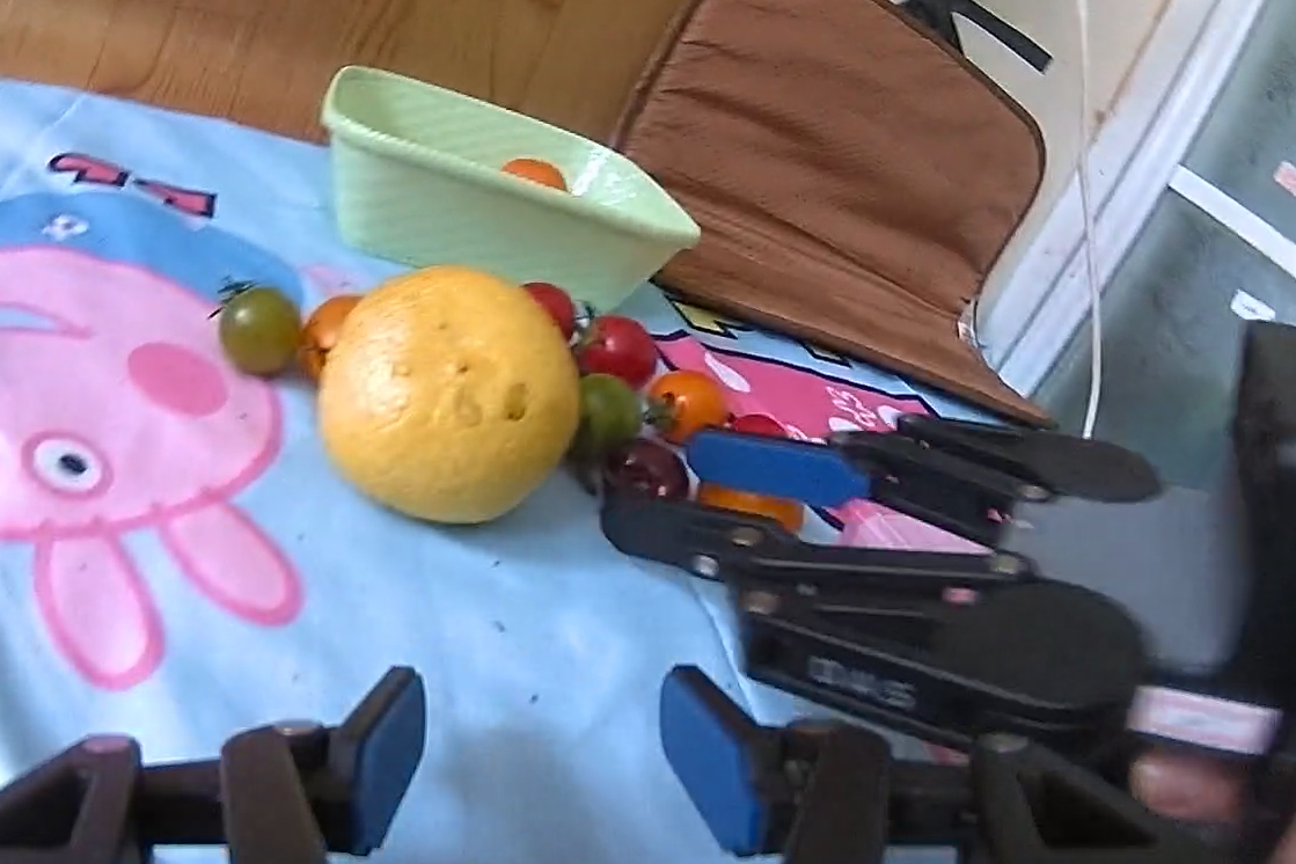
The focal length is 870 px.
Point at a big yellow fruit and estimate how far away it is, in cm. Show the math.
Pixel: (448, 394)
Edge pixels: (330, 349), (571, 443)
Size in the image = √((571 - 330)² + (443 - 349)²) = 259 px
True size ≈ 6.5 cm
Distance from the camera = focal length · true size / size in the image = 870 · 6.5 / 259 = 21.8 cm
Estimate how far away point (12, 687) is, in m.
0.142
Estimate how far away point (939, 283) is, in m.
0.688
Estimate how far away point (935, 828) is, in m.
0.090
